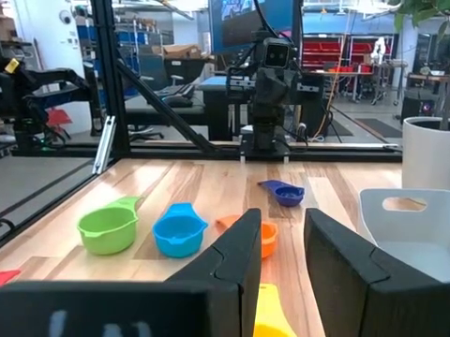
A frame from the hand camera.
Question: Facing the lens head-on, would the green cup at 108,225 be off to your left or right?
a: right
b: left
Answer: a

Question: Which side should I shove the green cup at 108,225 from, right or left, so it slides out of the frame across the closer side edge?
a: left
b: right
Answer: b

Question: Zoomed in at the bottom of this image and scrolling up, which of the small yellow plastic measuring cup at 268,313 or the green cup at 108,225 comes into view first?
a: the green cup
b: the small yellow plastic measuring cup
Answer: b

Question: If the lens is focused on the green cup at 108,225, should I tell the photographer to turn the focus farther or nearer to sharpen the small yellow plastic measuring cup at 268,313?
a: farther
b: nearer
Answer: b

